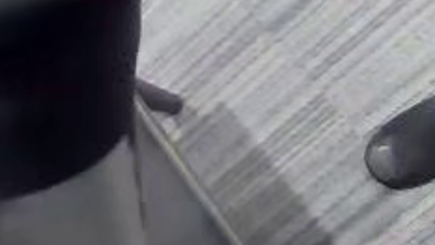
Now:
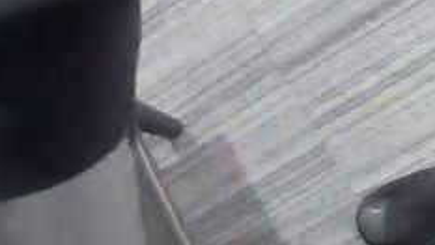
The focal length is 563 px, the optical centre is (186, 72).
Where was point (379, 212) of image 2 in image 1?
[387, 148]
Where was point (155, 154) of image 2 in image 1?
[164, 127]
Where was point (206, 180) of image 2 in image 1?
[213, 149]
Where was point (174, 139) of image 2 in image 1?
[176, 114]
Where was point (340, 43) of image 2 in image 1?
out of view
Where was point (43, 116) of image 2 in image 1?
on the gripper
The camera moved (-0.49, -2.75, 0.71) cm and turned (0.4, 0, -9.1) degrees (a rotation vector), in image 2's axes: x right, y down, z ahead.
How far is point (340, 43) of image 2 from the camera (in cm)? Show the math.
Same point in image 1: out of view, so can't triangulate
Depth by eye ≈ 63.0 cm
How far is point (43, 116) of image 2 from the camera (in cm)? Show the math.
Same point in image 1: it moves with the camera, so can't triangulate
Depth by eye ≈ 6.2 cm
